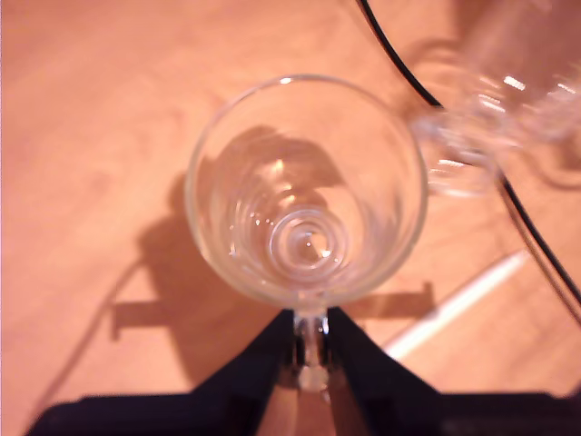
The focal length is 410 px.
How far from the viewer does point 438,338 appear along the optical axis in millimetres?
246

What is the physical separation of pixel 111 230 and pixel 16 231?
58 mm

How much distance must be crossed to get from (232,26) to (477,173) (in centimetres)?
19.6

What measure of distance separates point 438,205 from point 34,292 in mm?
254

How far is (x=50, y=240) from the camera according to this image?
0.839ft

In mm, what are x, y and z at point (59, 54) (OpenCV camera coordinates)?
(-167, -120, 286)

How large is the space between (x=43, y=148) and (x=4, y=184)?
33 mm

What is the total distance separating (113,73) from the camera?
0.283m

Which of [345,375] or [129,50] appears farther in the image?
[129,50]

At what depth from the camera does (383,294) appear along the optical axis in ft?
0.823

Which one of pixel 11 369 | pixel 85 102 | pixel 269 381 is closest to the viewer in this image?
pixel 269 381

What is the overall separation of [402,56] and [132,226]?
0.215 metres

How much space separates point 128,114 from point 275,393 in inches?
9.65

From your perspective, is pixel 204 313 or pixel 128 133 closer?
pixel 204 313

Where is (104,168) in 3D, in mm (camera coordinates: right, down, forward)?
(-127, -38, 267)

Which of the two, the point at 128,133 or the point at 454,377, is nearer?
the point at 454,377

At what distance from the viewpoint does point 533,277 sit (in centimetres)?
25.4

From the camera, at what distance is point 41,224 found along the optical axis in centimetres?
25.8

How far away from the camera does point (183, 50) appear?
287mm

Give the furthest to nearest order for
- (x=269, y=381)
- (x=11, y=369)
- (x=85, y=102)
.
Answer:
(x=85, y=102)
(x=11, y=369)
(x=269, y=381)

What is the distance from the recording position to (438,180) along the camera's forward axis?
0.877 ft

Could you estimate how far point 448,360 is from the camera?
24.3 centimetres

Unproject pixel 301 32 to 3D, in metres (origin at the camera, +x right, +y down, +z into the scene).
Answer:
(0.001, -0.138, 0.292)
